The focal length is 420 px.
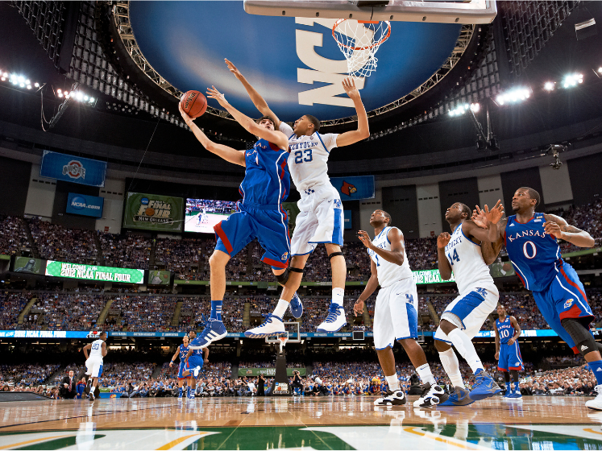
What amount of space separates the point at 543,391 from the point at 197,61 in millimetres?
18086

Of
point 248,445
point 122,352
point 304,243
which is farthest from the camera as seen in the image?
point 122,352

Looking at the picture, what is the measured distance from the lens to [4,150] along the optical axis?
30314 mm

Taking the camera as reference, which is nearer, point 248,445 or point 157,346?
point 248,445

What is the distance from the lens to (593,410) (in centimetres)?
431

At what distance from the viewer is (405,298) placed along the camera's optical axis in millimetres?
5822

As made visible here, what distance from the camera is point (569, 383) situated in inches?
635

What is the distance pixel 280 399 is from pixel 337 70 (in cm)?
1139

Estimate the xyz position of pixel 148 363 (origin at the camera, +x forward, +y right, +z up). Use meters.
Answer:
(29.18, -10.42, -9.46)

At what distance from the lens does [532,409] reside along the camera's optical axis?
4.66m

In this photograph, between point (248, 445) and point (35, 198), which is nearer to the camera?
point (248, 445)

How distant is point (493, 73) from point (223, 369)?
24.7m

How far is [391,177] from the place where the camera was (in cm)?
3650

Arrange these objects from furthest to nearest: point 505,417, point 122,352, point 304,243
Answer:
point 122,352 → point 304,243 → point 505,417

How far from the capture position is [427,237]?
35.9 m

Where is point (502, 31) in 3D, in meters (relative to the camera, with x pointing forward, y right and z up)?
(19.40, 9.27, 8.92)

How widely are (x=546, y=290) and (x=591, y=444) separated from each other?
3.39 meters

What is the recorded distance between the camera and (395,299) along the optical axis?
5851mm

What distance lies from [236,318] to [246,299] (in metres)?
2.81

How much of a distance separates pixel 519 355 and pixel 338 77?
11.3 meters

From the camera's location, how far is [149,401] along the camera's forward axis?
39.2 feet

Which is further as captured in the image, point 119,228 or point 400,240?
point 119,228

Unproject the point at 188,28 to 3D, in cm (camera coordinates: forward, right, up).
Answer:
(1500, -394, 694)
